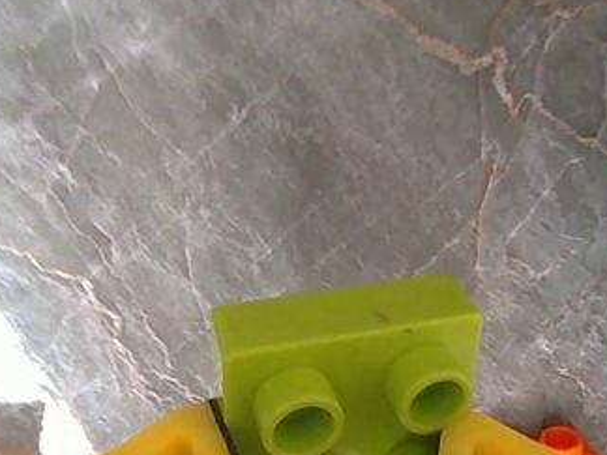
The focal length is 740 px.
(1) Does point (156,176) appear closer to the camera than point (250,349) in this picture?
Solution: No.
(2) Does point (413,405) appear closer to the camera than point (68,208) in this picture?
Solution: Yes.
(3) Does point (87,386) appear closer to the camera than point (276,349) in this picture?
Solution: No.
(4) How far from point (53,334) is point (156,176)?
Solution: 1.5 inches.
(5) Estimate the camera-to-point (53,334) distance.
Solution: 5.8 inches.
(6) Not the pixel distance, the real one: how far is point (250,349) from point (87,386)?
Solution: 3.4 inches.
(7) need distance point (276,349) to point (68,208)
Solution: 3.0 inches.
